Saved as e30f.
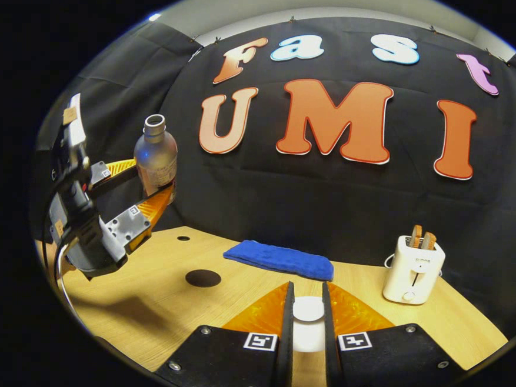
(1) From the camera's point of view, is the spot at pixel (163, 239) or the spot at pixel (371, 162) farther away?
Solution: the spot at pixel (163, 239)
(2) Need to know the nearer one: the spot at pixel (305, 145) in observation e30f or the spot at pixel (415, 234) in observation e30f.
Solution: the spot at pixel (415, 234) in observation e30f
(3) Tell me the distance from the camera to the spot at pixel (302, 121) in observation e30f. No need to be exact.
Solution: 0.57 m
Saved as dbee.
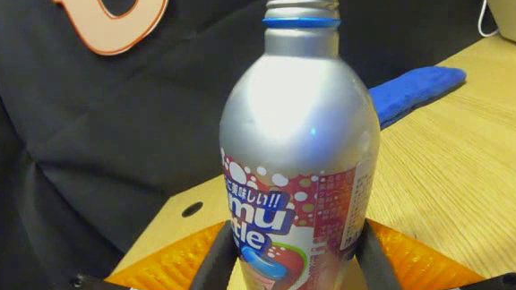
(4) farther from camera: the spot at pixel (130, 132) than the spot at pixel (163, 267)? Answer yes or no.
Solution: yes
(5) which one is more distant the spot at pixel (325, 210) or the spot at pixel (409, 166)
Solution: the spot at pixel (409, 166)
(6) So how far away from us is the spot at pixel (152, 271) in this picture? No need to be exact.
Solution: 0.10 m
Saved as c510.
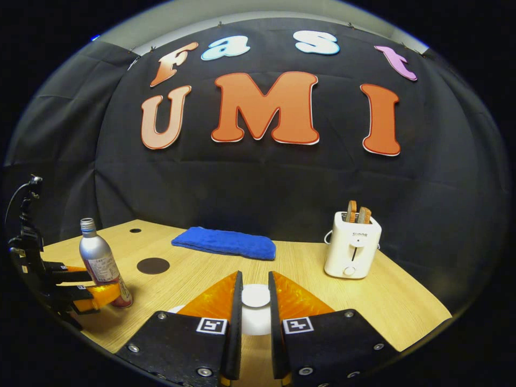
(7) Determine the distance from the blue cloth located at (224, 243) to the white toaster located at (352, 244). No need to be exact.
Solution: 0.40 m
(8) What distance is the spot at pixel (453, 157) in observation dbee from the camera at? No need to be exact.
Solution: 0.26 m
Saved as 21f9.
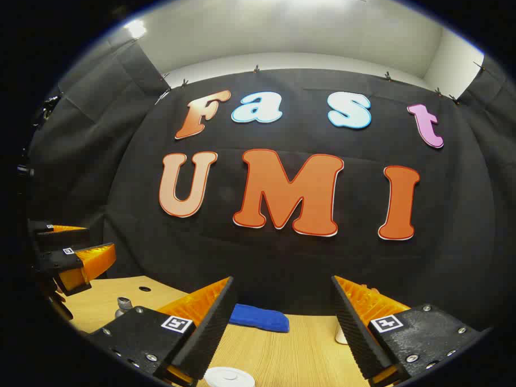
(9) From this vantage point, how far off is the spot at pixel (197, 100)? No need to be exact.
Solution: 0.89 m
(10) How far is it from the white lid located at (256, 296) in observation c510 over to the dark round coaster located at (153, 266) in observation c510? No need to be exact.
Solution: 0.43 m
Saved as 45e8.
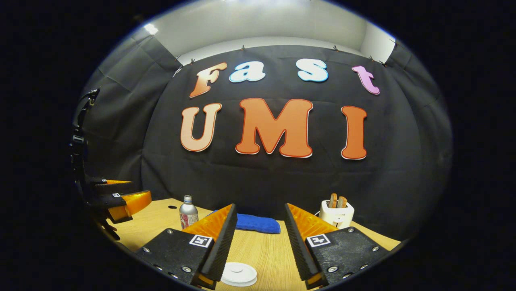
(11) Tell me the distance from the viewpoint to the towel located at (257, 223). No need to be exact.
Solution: 0.51 m
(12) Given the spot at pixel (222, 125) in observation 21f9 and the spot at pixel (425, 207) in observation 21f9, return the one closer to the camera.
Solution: the spot at pixel (425, 207) in observation 21f9
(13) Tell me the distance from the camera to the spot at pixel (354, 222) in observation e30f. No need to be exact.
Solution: 0.53 m
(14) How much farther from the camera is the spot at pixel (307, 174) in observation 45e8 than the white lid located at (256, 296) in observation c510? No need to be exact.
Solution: 0.45 m
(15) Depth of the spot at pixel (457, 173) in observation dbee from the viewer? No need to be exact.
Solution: 0.24 m
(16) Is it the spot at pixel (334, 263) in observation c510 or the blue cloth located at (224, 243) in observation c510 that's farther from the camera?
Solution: the blue cloth located at (224, 243) in observation c510
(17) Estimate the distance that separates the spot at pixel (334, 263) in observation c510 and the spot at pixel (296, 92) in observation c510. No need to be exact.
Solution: 0.60 m
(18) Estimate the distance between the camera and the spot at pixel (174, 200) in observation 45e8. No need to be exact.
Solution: 0.68 m
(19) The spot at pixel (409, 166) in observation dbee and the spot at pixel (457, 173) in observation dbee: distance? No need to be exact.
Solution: 0.07 m
